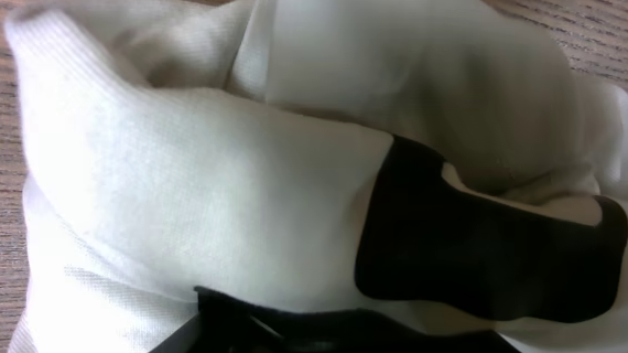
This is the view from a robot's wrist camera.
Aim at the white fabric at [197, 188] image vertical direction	Up.
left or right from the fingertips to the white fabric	Left.
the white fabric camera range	5 cm.
